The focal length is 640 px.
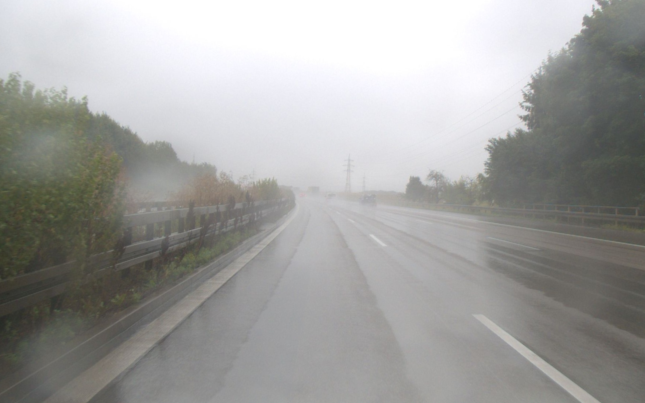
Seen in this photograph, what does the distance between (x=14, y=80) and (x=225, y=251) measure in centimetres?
1036

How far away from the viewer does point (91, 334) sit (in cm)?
640

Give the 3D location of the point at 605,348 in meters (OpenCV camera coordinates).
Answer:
(2.89, 1.43, 6.47)

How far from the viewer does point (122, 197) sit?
7627 millimetres

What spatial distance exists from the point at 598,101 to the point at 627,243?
1009 inches

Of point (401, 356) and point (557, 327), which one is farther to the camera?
point (557, 327)

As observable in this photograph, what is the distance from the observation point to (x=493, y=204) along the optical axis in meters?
52.9

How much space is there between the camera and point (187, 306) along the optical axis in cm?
887

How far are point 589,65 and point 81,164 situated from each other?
43268 millimetres

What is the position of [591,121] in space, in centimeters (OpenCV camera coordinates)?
(1736, -490, 4071)

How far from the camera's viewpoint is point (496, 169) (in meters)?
59.6

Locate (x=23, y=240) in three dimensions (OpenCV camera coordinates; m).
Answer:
(-2.31, 0.29, 5.05)

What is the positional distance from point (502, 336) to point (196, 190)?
53.2ft

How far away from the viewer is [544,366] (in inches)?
228

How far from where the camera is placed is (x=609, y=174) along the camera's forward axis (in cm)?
4244

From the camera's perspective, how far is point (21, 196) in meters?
4.51

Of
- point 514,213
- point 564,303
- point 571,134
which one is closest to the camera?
point 564,303

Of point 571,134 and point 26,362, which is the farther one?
point 571,134

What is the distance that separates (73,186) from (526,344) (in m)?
4.87

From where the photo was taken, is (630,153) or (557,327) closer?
(557,327)

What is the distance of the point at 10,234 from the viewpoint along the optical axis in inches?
211

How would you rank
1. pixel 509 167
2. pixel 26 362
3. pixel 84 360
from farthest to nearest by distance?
pixel 509 167
pixel 84 360
pixel 26 362

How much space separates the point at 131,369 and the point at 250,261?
928 cm
